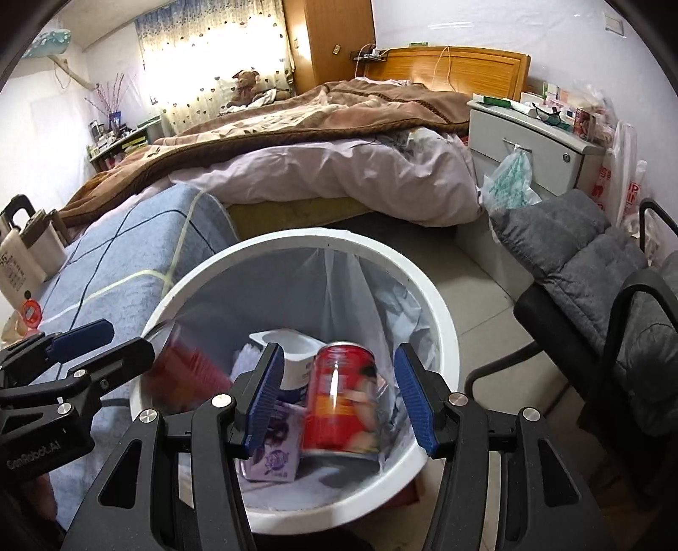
Find the real distance, not the image one, between the red drink can at x=341, y=403 and point x=301, y=97. (in inches) Roughly is fine.
Answer:
78 inches
The red drink can at x=341, y=403 or point x=448, y=101: which one is nearer the camera?
Answer:
The red drink can at x=341, y=403
How far does point x=467, y=185 lie from the point of view of this shot in inches? Roughly is fine.
Answer:
26 inches
Which is the closer of the two, point x=301, y=97 or point x=320, y=274?
Answer:
Point x=320, y=274
Let me know the depth of the white yogurt pot at x=293, y=352. (in inches) Roughly is fine.
Answer:
9 inches
Compute the norm of the vector from point x=448, y=101 to the white yogurt pot at x=293, y=352. (in inches) Roughly is fine.
Answer:
40 inches
What distance is point x=217, y=261 from the camera at in inches? Roughly is fine.
Answer:
9 inches
Checking: how far is point x=522, y=248 from my camera right now in inches? Roughly is fine.
Answer:
12 inches
